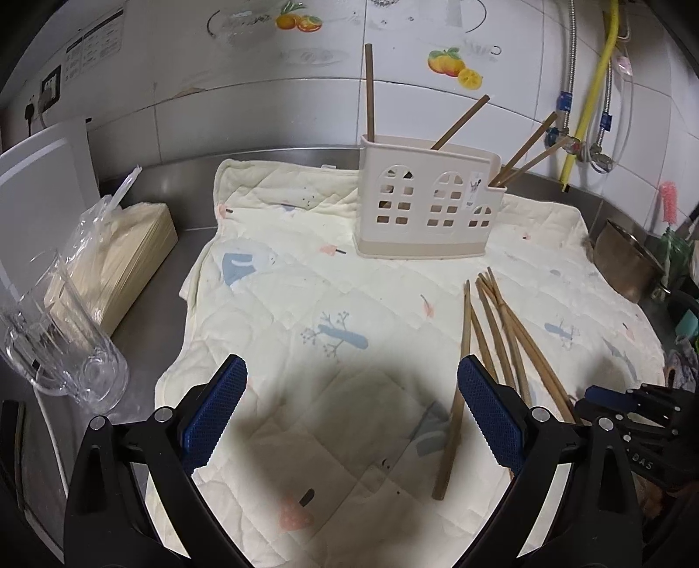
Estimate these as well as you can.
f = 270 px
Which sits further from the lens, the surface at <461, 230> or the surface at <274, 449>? surface at <461, 230>
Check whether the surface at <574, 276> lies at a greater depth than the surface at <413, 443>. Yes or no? yes
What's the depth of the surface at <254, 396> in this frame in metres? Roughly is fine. 0.18
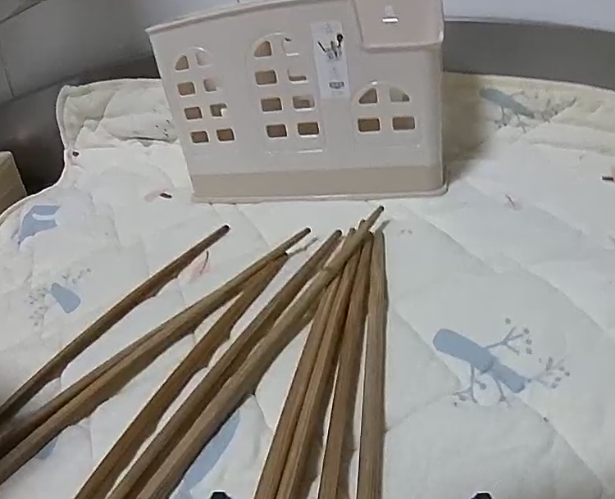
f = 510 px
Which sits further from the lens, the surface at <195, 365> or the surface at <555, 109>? surface at <555, 109>
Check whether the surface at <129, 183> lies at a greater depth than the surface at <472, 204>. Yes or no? yes
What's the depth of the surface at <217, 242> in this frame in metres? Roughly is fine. 0.33
